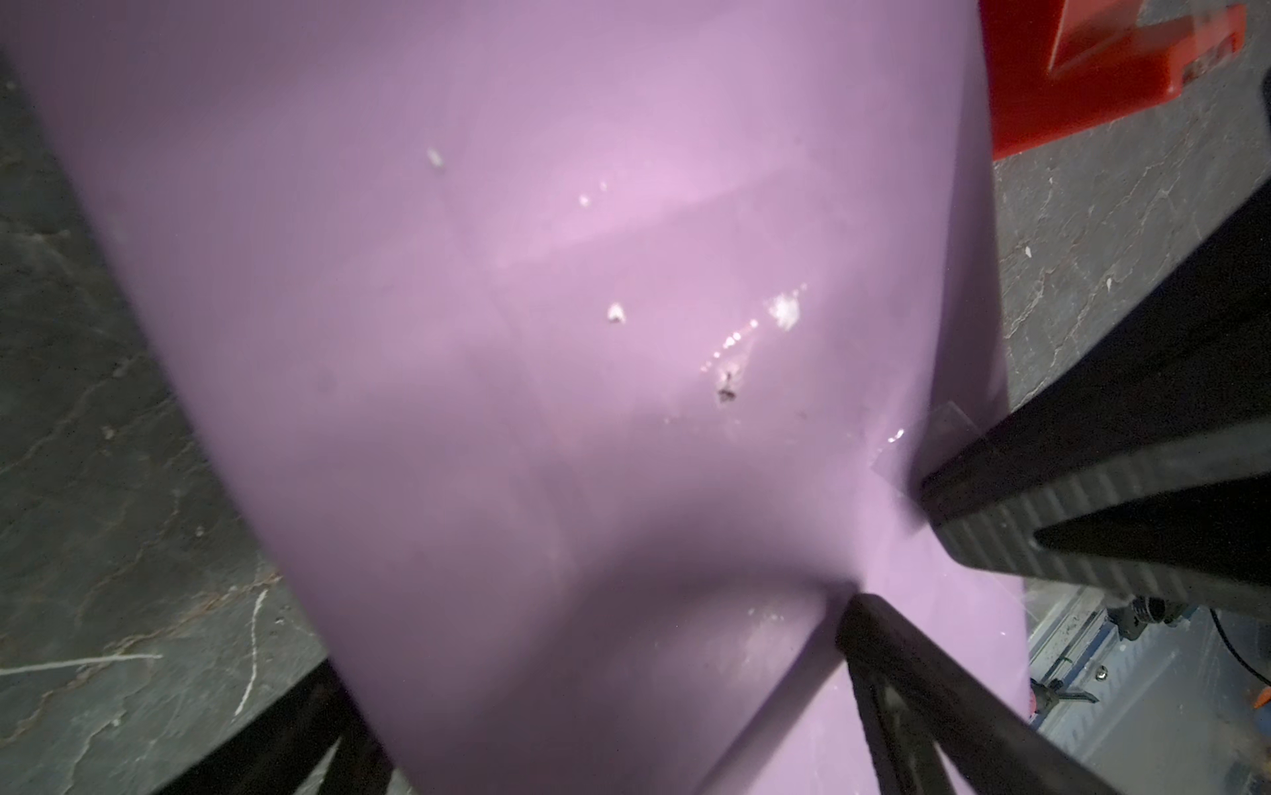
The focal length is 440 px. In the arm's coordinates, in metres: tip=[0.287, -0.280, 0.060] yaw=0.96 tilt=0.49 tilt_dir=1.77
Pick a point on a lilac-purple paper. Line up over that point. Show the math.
Lilac-purple paper: pixel (558, 274)
Spot straight below the gripper: (630, 633)
Offset right in the image ≈ -0.021 m
Offset up in the image ≈ 0.066 m
Image right, in the arm's axes = (cos(yaw), sin(yaw)) = (cos(0.96), sin(0.96)) = (0.574, 0.819)
Image up, in the arm's axes = (-sin(yaw), cos(yaw)) = (-0.819, 0.574)
Move = offset right * image right + offset up * image up = -0.021 * (0.574, 0.819) + 0.066 * (-0.819, 0.574) = (-0.066, 0.021) m
New position = tip + move = (0.287, -0.280) + (-0.066, 0.021) = (0.221, -0.259) m
Length of the move = sqrt((-0.066)^2 + 0.021^2) = 0.069 m
Already lined up (within 0.02 m)? 0.069 >= 0.02, so no
